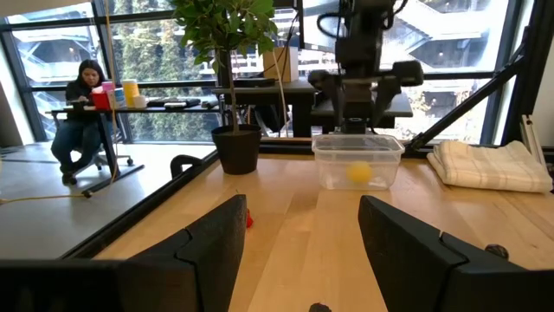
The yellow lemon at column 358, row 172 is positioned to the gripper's right.
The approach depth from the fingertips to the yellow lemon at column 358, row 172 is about 39.6 centimetres.
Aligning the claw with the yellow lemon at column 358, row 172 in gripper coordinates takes 13.9 centimetres right and 15.0 centimetres down.
